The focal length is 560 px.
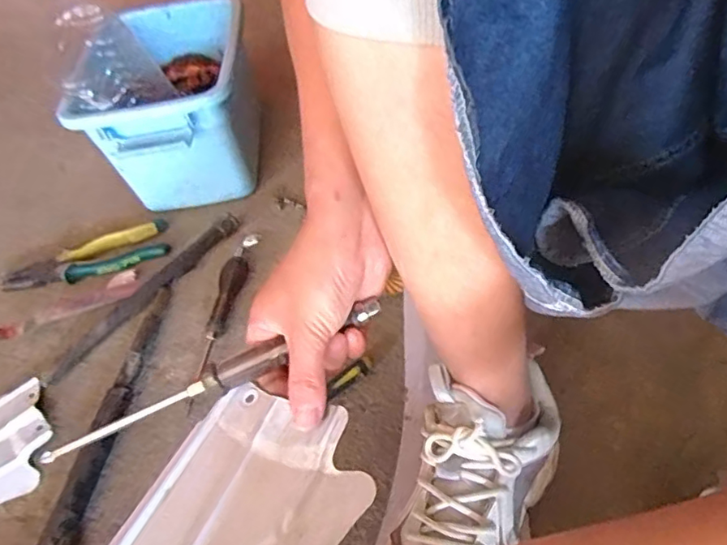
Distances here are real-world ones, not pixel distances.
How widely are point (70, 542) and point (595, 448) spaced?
45.9 centimetres

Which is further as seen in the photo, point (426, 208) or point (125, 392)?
point (125, 392)

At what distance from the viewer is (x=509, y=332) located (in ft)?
1.167

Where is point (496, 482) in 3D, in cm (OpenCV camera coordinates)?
(8.9, 14.1, 35.6)

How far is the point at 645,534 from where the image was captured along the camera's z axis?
19.3 centimetres

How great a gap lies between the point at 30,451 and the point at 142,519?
310 millimetres

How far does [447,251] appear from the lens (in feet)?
0.999

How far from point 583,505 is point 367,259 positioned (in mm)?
293

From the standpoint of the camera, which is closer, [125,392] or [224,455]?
[224,455]

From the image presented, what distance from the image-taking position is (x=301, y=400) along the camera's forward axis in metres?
0.324

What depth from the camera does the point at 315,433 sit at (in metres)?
0.326

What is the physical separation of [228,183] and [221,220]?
0.050 metres

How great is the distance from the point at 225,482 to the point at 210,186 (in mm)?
490

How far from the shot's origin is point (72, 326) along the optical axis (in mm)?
662

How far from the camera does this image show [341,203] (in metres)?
0.327

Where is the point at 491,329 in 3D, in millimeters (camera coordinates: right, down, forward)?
(82, 36, 345)

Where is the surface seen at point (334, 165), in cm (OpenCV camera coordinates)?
(-1.5, -6.1, 33.0)

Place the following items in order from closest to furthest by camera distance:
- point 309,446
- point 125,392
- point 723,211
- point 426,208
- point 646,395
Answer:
point 723,211 < point 426,208 < point 309,446 < point 646,395 < point 125,392

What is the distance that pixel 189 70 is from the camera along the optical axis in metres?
0.821

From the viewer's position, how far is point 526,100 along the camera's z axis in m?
0.231

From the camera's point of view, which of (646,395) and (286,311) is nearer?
(286,311)

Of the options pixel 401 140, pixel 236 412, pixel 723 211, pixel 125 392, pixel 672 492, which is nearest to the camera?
pixel 723 211

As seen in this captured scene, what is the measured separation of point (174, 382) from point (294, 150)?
1.250ft
